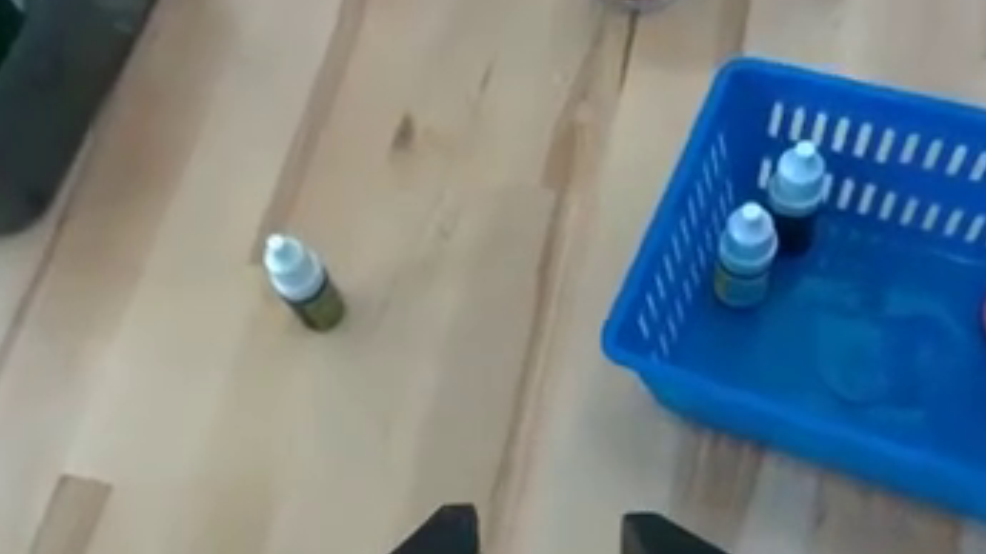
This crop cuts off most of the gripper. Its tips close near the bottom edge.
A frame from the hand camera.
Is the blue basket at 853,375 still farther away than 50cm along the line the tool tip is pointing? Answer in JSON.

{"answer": false}

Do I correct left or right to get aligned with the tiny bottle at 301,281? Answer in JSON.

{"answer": "left"}

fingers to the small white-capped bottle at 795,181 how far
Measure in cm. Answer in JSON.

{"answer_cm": 21.8}

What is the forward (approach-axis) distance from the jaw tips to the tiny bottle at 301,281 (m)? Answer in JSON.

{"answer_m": 0.220}

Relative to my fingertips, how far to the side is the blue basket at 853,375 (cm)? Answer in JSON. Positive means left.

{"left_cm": -11.7}

